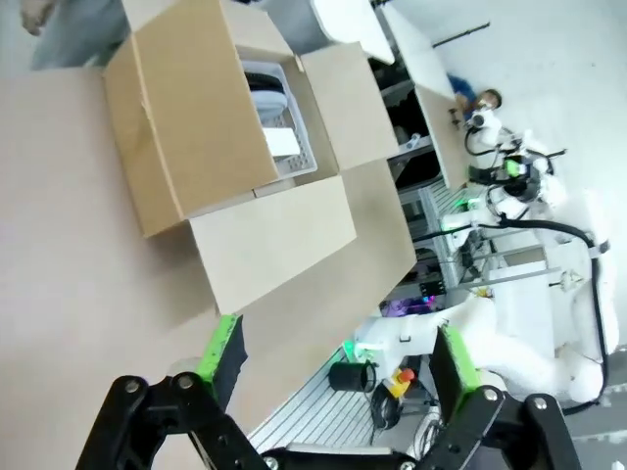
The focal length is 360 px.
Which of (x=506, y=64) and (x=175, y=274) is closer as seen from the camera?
(x=175, y=274)

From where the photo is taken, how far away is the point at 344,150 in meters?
0.654

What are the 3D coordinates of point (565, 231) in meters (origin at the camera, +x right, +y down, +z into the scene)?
(0.536, -0.018, 0.628)

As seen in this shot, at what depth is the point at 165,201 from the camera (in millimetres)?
381

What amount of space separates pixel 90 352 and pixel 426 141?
6.041 feet

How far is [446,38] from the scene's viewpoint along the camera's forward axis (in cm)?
269.1

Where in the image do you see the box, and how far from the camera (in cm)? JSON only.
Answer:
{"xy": [197, 137], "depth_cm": 34.9}

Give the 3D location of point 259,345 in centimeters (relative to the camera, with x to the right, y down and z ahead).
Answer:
(-9.0, 17.0, 55.6)

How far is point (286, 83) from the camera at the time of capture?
62.6 cm

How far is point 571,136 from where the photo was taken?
236.0cm

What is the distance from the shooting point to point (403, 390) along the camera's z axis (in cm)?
103.4

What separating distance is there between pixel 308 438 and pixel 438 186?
160.6 centimetres

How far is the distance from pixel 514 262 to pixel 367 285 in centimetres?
175.1

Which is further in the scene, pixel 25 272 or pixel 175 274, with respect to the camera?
pixel 175 274

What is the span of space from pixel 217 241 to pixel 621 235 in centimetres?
337.3

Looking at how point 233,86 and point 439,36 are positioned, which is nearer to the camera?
point 233,86

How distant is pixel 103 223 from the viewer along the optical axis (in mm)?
394

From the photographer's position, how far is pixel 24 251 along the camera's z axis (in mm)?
306
